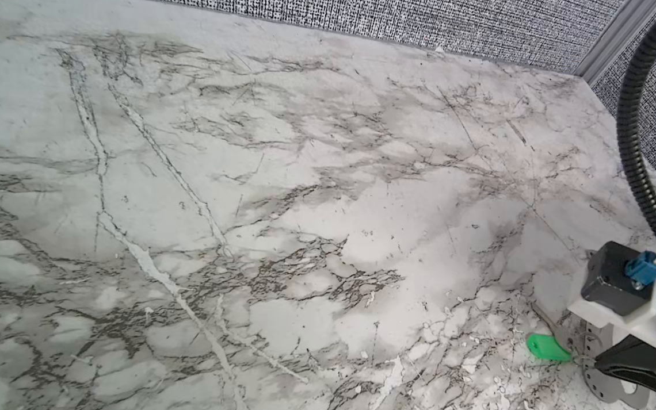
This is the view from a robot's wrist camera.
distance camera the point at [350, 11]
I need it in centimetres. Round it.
54 cm.
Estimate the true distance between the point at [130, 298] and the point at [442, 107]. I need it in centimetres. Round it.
39 cm.
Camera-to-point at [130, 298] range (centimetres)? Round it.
25 cm.
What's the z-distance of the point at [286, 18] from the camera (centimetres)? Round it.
52 cm.
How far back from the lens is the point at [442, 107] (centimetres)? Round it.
49 cm.
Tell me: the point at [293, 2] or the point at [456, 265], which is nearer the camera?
The point at [456, 265].
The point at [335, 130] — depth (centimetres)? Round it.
40 cm.
